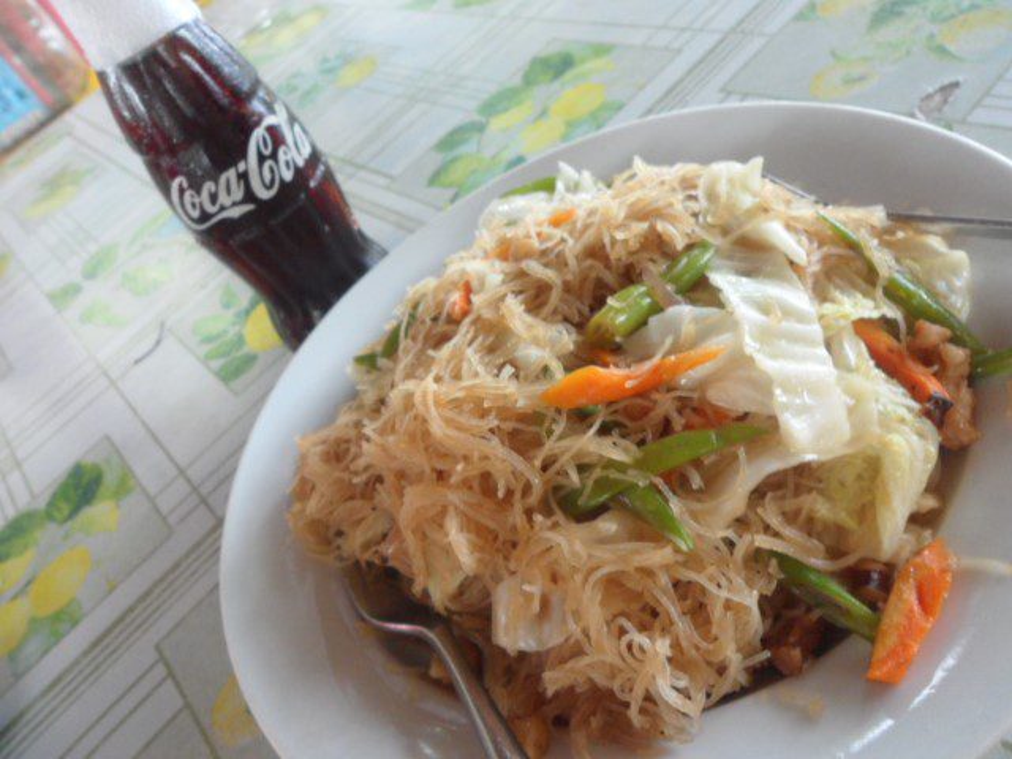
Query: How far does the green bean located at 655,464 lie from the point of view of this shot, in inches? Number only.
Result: 11.0
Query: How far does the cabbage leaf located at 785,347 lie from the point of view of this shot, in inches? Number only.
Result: 11.3
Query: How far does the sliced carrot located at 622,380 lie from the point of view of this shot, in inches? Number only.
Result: 11.2
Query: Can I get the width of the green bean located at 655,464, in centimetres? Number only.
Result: 0.9
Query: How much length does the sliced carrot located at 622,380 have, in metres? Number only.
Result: 0.050
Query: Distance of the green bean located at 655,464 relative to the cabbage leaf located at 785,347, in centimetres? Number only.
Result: 4.8
